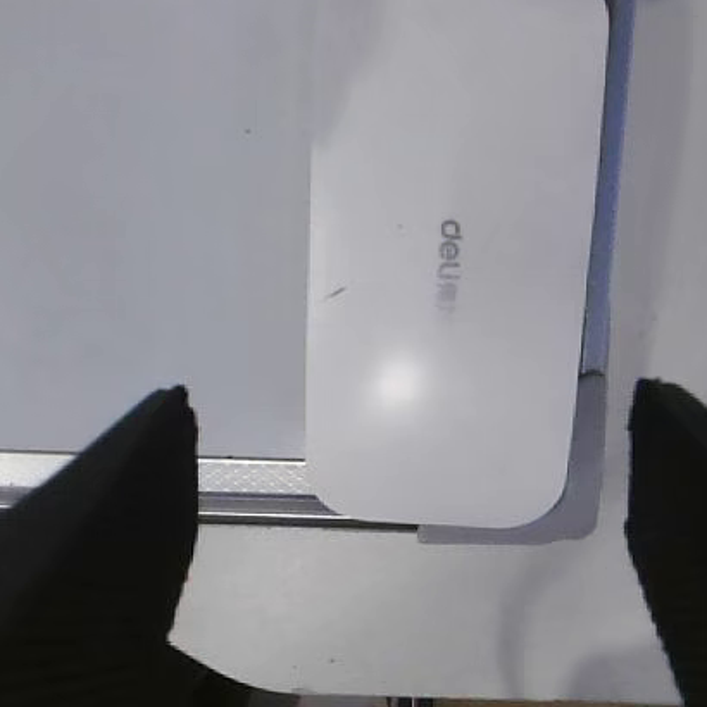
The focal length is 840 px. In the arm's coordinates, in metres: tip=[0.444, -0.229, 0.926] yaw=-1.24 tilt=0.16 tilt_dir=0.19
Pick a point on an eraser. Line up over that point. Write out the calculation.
Eraser: at (452, 233)
Where the gripper would land: (397, 301)
Gap right in the picture ≈ 0.012 m
Gap up in the picture ≈ 0.015 m
Picture right, in the arm's axes = (cos(yaw), sin(yaw)) = (cos(-1.24), sin(-1.24)) = (0.325, -0.946)
Picture up, in the arm's axes = (-sin(yaw), cos(yaw)) = (0.946, 0.325)
Move = gap right × picture right + gap up × picture up = 0.012 × (0.325, -0.946) + 0.015 × (0.946, 0.325) = (0.018, -0.006) m
New position = tip + move = (0.444, -0.229) + (0.018, -0.006) = (0.462, -0.235) m
Length of the move = √(0.018² + (-0.006)²) = 0.019 m
Lined up already (within 0.02 m)? 0.019 < 0.02, so yes
